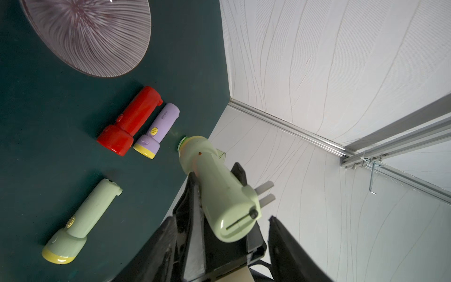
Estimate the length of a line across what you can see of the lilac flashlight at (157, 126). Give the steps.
Physical span ≈ 11.8 cm
Edge pixels: (142, 153), (172, 103)
Span in pixels = √((172 − 142)² + (153 − 103)²) = 58 px
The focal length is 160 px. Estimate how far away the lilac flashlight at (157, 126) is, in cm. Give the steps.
Distance from the camera = focal length × physical span / span in pixels = 160 × 11.8 / 58 = 32.6 cm
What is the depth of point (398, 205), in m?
0.59
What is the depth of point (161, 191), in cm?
52.0
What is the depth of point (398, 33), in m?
0.29
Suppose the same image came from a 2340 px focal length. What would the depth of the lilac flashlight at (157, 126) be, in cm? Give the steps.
Distance from the camera = focal length × physical span / span in pixels = 2340 × 11.8 / 58 = 476.1 cm
